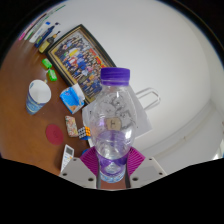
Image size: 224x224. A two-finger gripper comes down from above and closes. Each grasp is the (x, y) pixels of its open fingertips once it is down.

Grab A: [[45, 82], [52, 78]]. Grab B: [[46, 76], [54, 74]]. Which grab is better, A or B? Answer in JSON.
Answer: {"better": "B", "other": "finger_hits_object"}

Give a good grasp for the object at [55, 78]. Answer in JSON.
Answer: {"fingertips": [[47, 70], [51, 81]]}

